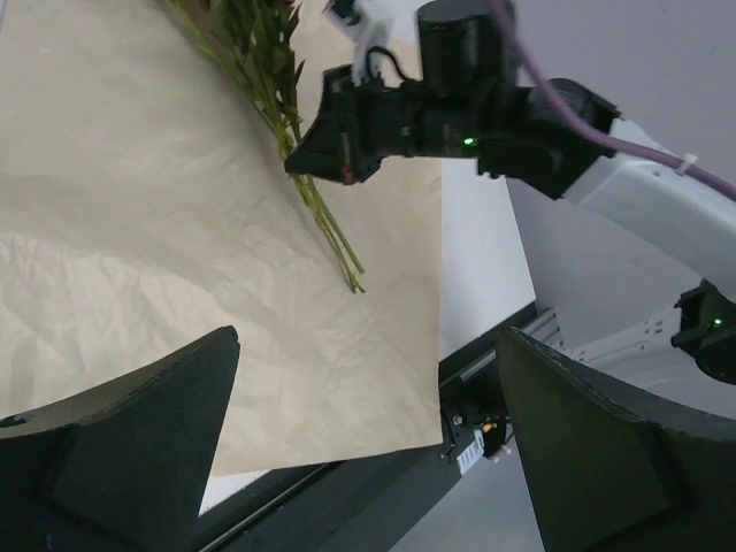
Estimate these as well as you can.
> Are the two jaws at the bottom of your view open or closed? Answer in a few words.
They are open.
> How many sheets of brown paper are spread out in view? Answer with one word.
One
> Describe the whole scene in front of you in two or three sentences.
A large sheet of creased brown paper covers most of a white surface, with a bunch of green-stemmed flowers lying near the top. Another robot arm, white and black with a purple cable along it, reaches in from the right with its black gripper at the stems. Two dark gripper jaws show at the bottom of the view, and the area to the right is grey.
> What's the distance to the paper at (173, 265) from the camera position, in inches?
Its depth is about 15.9 in.
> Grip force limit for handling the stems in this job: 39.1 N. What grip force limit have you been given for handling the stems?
The grip force limit is 39.1 N.
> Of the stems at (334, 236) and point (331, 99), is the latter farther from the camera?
no
